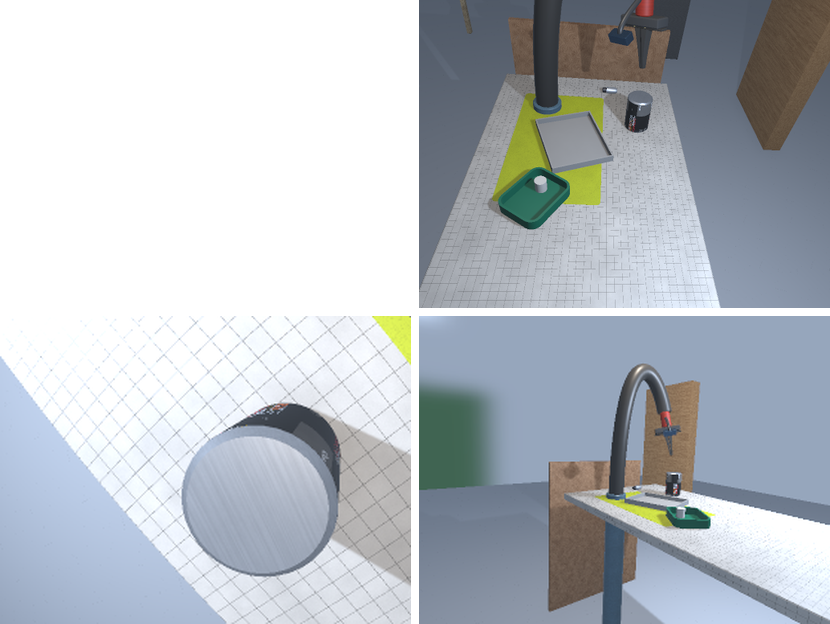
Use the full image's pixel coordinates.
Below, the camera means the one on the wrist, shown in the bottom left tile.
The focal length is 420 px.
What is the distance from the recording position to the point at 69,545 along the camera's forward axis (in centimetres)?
127.8

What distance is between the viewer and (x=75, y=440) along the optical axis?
0.341 meters

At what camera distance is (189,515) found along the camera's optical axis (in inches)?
7.88

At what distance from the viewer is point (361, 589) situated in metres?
0.297

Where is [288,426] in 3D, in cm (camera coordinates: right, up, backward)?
(3.8, 2.0, -19.1)

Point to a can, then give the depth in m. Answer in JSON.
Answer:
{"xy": [265, 491], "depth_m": 0.185}

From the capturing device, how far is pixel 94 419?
330 mm

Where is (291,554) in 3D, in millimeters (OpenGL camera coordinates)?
(39, -39, -189)

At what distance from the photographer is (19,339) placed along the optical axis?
33.5cm

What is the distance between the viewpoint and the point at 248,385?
0.939 ft

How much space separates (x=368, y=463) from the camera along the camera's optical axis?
0.896ft
